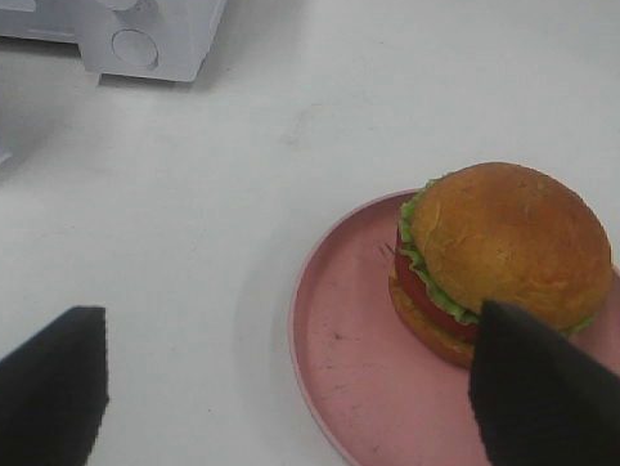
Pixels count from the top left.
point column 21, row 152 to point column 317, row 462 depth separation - 12.3 centimeters.
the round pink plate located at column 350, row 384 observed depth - 38.2 centimeters.
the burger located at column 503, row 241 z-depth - 32.9 centimeters.
